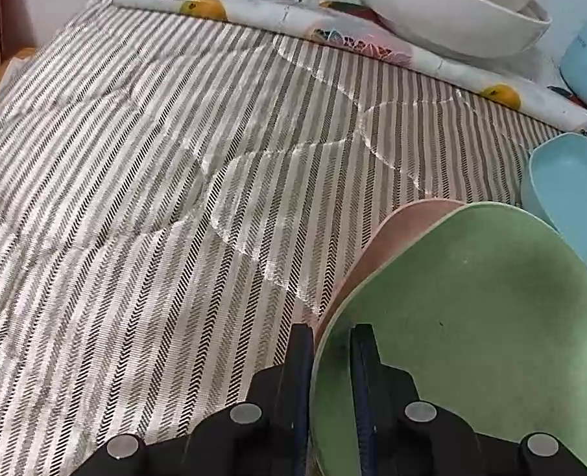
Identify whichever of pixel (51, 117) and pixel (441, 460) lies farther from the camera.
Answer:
Pixel (51, 117)
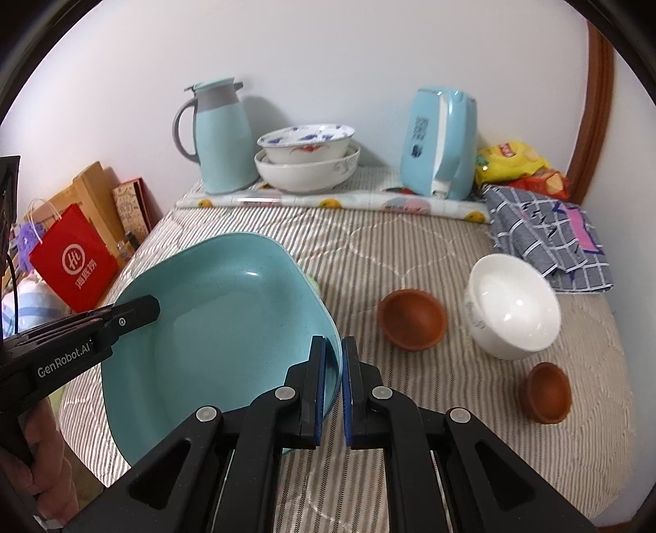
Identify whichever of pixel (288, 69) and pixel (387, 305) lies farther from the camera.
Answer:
Pixel (288, 69)
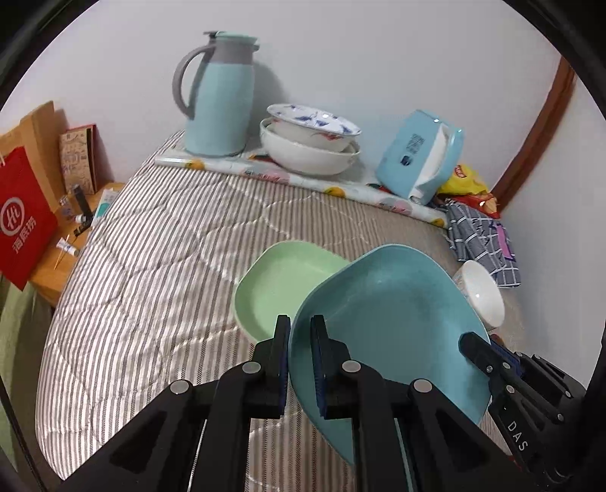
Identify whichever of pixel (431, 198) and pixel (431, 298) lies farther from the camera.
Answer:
Pixel (431, 198)
